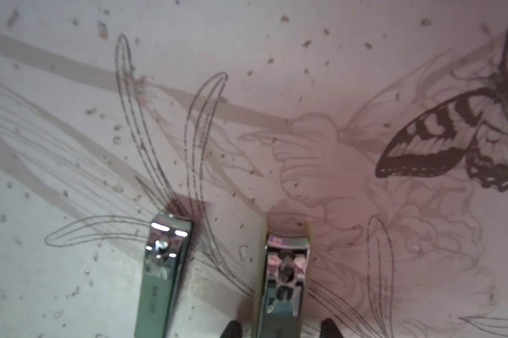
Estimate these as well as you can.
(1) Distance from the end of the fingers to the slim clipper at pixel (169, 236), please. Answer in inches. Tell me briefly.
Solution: I estimate 2.3 inches.
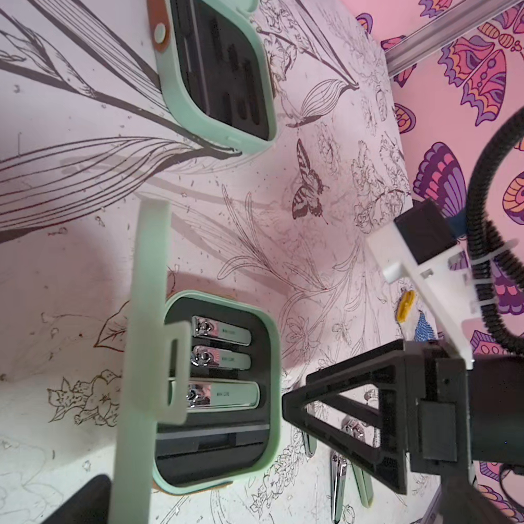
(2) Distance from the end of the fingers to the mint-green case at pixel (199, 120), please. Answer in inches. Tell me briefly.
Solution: I estimate 9.0 inches.
